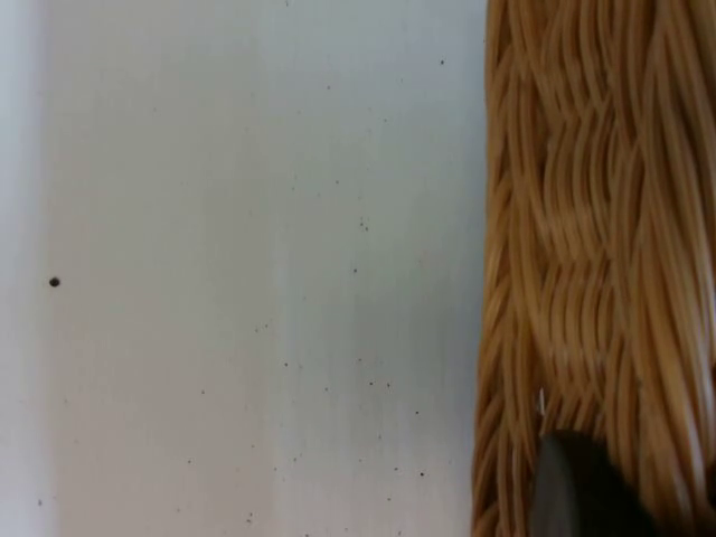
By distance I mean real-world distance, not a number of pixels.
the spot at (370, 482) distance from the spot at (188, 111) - 12.0 centimeters
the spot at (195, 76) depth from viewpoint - 19.3 centimeters
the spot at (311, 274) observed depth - 20.1 centimeters
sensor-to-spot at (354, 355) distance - 20.6 centimeters
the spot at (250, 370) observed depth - 19.2 centimeters
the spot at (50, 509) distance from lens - 16.9 centimeters
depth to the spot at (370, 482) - 20.6 centimeters
